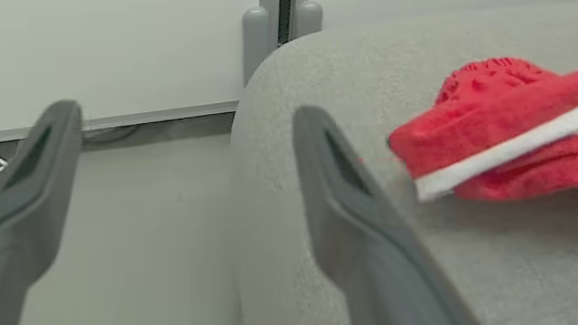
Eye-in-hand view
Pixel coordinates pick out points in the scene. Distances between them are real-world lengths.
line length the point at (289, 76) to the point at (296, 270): 17.8 cm
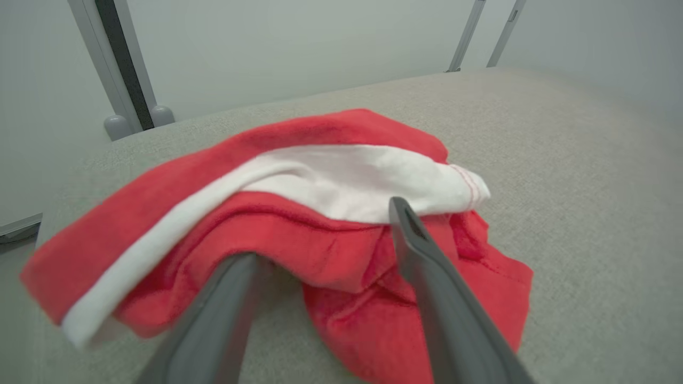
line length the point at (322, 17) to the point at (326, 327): 67.1 cm
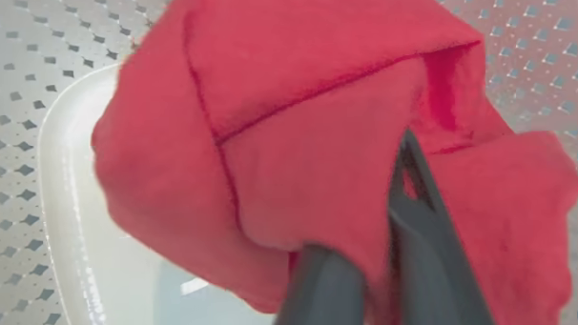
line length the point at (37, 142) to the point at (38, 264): 6.0 cm
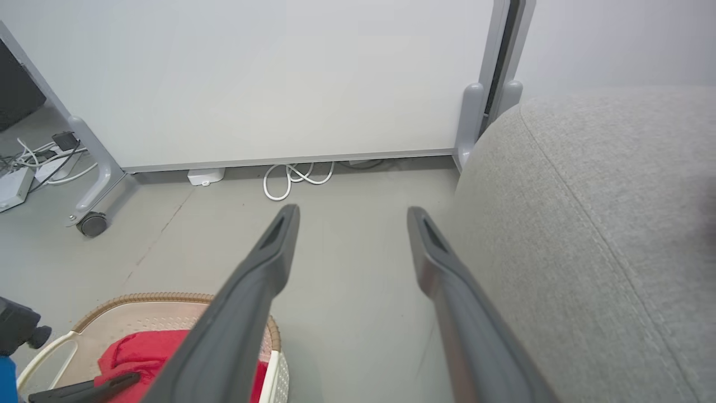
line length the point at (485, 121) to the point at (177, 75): 69.4 cm
